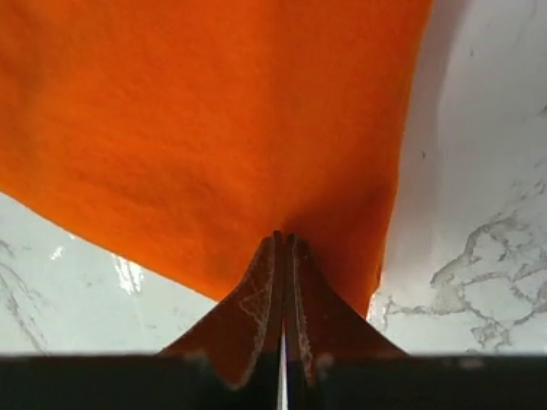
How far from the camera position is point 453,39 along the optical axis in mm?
118

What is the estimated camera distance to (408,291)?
6.51 inches

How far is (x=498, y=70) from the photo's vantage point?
0.117 meters

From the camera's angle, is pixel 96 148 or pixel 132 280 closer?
pixel 96 148

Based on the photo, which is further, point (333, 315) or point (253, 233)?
point (253, 233)

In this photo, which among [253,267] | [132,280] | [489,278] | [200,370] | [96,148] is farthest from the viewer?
[132,280]

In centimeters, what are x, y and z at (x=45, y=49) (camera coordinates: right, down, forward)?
(-6.6, -4.5, 16.2)

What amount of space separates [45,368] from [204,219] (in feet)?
0.430

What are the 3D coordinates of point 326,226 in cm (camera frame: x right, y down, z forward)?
(1.4, 0.6, 14.8)

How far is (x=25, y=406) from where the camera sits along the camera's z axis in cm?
3.4

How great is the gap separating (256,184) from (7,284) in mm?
210

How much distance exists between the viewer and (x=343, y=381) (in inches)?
1.35

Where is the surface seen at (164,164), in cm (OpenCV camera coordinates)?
(-3.1, -1.2, 16.3)

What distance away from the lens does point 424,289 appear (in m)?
0.162

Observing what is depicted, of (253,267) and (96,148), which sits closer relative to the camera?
(253,267)

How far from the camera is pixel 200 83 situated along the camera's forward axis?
0.471 feet

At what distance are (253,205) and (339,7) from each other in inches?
2.31

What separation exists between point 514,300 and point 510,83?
0.200ft

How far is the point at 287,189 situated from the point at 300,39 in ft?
0.130

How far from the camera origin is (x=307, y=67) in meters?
0.129

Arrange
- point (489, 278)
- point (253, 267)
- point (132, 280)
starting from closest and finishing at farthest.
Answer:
point (253, 267), point (489, 278), point (132, 280)

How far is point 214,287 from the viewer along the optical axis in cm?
17.8
